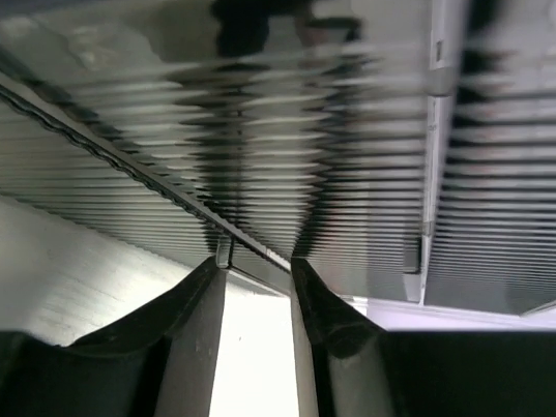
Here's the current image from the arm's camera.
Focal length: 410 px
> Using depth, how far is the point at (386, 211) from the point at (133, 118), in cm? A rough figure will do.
Roughly 6 centimetres.
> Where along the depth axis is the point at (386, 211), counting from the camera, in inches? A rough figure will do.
Roughly 4 inches.
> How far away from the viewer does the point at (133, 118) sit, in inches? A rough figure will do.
Roughly 3 inches.
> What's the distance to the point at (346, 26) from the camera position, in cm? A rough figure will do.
Roughly 4 centimetres.
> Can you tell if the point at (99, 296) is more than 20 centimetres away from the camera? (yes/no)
No.
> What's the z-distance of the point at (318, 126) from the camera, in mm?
Roughly 63 millimetres.
